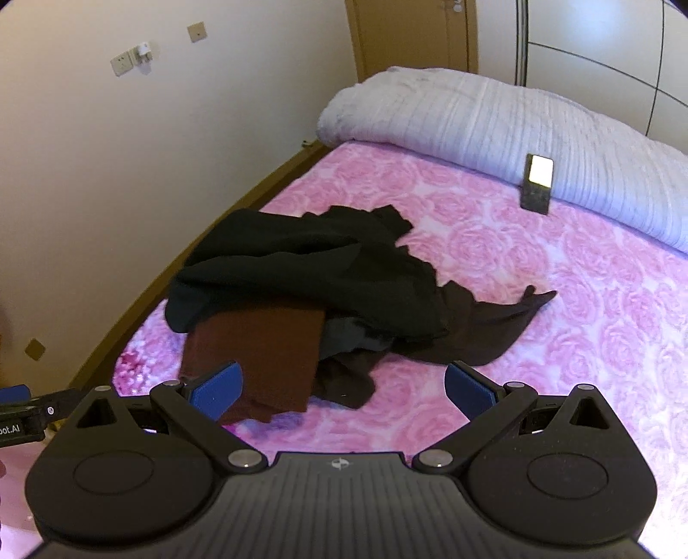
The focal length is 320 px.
(1) At which pixel can you see the rolled white blanket, and how far away, in centimetres? Answer in JSON.
Solution: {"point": [473, 116], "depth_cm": 74}
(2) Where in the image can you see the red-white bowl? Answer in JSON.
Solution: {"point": null}
(3) At what distance from the camera does the surface at (x=278, y=237) appear (centimetres)? No need to be exact. Answer in JSON.
Solution: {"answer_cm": 49}
(4) In this picture, how far from the camera is the phone (centimetres)? No need to be exact. Answer in JSON.
Solution: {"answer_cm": 67}
(5) Give me the depth of the surface at (x=509, y=219). Answer in centimetres. No need to be exact. Answer in JSON.
Solution: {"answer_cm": 66}
